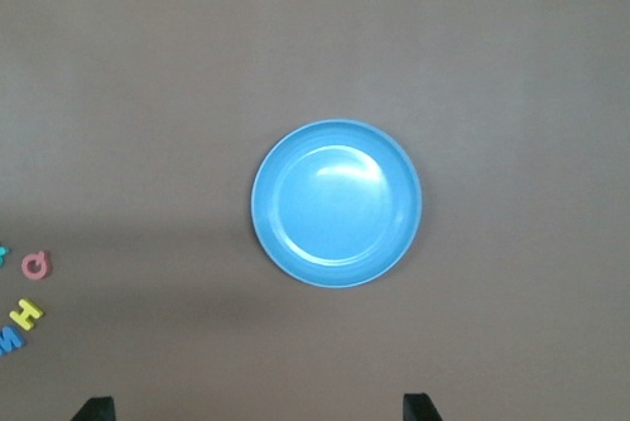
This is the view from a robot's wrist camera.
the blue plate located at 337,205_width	0.20 m
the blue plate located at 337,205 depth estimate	0.59 m
